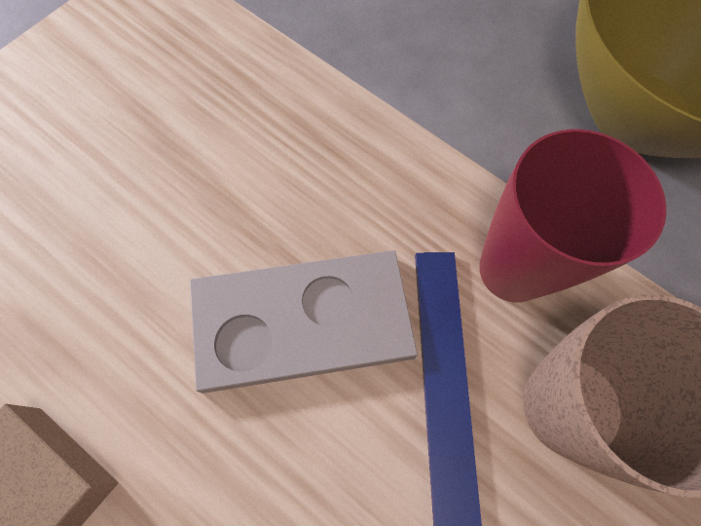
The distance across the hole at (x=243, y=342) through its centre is 34 millimetres.
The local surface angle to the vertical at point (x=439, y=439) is 90 deg.
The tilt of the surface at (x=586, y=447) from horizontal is 86 deg.
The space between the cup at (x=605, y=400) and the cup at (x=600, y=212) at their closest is 14 millimetres.
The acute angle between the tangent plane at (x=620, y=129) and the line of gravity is 30 deg.
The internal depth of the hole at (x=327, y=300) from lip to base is 5 millimetres.
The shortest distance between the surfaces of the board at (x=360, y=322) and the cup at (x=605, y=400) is 65 millimetres.
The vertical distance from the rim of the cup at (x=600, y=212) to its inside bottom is 100 millimetres.
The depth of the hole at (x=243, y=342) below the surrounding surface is 6 millimetres.
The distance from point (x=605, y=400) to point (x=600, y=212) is 113 millimetres.
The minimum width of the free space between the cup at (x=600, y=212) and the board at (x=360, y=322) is 52 millimetres.
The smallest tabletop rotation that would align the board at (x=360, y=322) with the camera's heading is 76 deg.
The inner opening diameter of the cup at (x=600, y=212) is 69 millimetres.
